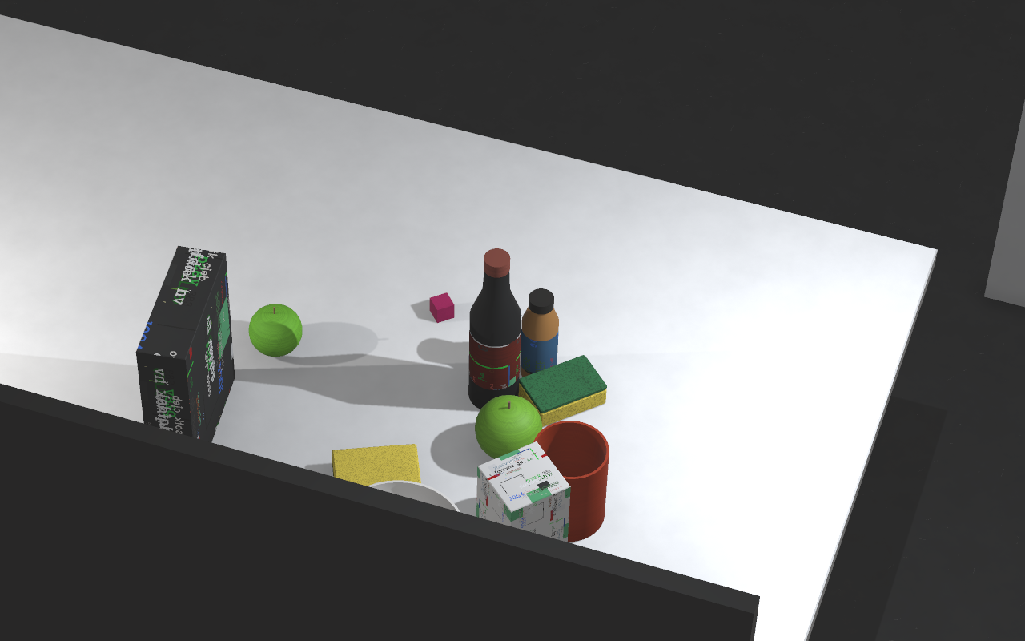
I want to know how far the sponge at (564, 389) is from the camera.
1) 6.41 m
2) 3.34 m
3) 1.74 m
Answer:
2
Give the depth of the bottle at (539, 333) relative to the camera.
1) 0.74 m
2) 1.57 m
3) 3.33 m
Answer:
3
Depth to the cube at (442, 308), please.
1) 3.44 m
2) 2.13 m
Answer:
1
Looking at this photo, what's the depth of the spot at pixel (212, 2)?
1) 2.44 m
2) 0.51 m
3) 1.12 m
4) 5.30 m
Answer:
4
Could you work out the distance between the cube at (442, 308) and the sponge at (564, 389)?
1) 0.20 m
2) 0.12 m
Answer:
1
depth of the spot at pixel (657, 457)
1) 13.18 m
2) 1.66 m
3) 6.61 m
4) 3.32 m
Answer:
4
